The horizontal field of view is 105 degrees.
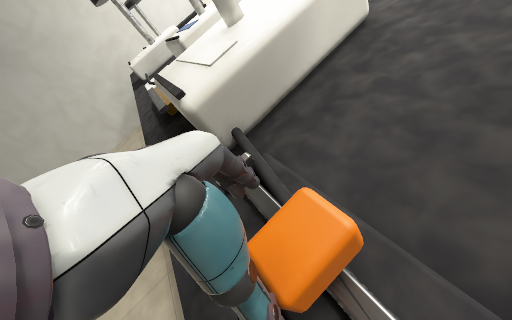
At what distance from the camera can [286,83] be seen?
0.460 metres

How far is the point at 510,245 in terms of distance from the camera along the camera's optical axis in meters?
0.172

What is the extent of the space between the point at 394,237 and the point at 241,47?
404mm

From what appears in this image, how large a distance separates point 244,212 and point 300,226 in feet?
0.510

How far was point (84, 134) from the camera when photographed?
13.146ft

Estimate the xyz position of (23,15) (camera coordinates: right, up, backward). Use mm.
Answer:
(-3555, 2209, -3030)

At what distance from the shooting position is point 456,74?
295 millimetres

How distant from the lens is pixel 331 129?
35.5 cm

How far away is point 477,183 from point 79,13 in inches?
199.94

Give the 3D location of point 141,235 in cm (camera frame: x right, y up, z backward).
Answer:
(-4.0, -2.6, -6.9)

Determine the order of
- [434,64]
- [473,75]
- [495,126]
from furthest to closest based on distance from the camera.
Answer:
1. [434,64]
2. [473,75]
3. [495,126]

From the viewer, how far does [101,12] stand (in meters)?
3.428

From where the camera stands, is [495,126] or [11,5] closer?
[495,126]

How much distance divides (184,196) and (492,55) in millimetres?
450

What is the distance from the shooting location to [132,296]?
4.978 ft

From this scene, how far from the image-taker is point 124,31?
3.675 meters

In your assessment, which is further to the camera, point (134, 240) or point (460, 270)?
point (460, 270)

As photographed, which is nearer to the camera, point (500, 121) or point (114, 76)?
point (500, 121)

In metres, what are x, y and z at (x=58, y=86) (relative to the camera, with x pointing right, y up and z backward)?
(-3.525, 1.312, -3.537)

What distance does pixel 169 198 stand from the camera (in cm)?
8.3

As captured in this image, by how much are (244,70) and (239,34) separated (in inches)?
5.66

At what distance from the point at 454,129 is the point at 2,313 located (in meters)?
0.375

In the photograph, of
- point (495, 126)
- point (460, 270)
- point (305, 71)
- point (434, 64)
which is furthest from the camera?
point (305, 71)
